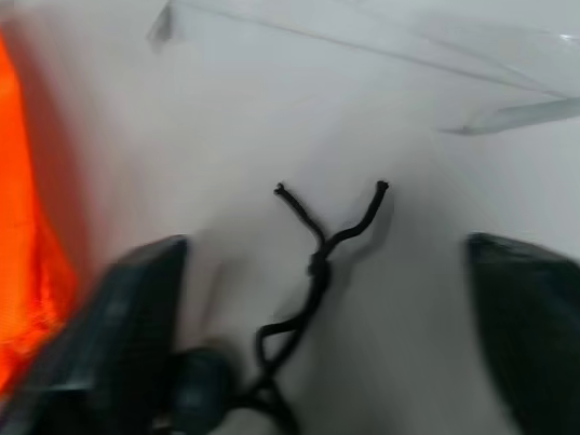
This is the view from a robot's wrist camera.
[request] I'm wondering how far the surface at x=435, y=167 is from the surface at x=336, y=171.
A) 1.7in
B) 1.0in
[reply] B
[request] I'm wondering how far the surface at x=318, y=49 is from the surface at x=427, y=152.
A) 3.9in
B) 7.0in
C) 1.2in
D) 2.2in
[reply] D
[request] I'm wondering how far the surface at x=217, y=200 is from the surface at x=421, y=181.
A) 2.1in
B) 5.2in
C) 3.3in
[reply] A
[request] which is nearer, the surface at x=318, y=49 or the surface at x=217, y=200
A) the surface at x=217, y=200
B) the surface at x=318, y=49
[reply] A
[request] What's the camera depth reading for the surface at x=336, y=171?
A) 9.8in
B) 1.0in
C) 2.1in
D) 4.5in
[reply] D
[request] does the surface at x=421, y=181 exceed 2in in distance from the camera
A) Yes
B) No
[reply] A
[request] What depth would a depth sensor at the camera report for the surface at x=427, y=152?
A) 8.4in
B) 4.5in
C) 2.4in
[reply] B
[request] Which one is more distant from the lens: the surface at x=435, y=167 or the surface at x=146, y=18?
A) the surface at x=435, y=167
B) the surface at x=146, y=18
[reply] B
